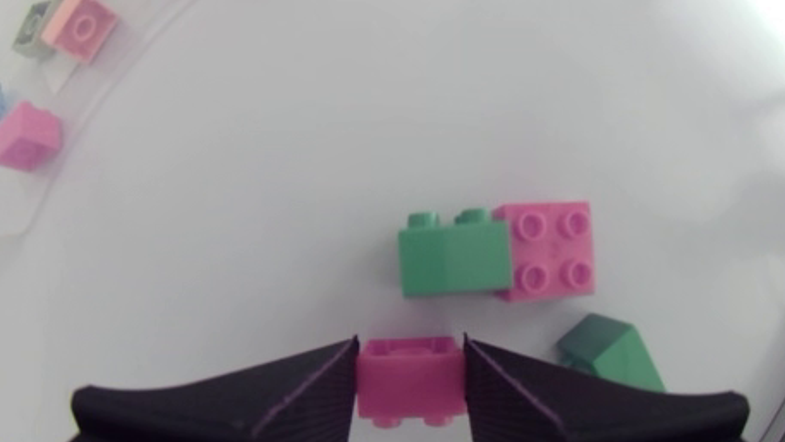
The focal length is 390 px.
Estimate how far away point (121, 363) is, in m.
0.135
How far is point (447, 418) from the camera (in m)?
0.106
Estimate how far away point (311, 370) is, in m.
0.072
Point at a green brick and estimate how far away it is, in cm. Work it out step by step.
Pixel: (454, 257)
Edges: (399, 256), (508, 247)
Span in pixels = sqrt((508 - 399)**2 + (256 - 247)**2) = 109 px
True span ~ 3.1 cm
Distance from the camera = focal length * true span / span in pixels = 390 * 3.1 / 109 = 11.1 cm
